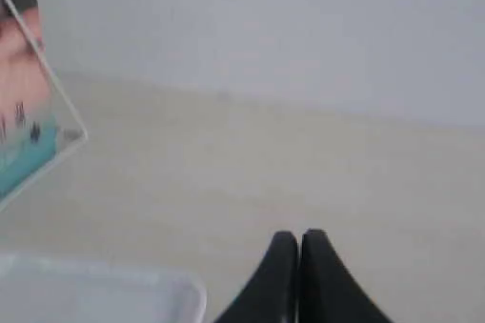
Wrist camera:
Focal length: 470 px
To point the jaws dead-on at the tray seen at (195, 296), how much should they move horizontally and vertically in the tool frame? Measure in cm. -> left by 8.1, down by 17.1
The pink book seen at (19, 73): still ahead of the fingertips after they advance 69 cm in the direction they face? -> no
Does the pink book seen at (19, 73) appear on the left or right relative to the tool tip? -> left
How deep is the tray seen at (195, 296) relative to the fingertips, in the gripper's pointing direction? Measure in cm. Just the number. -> 20.2
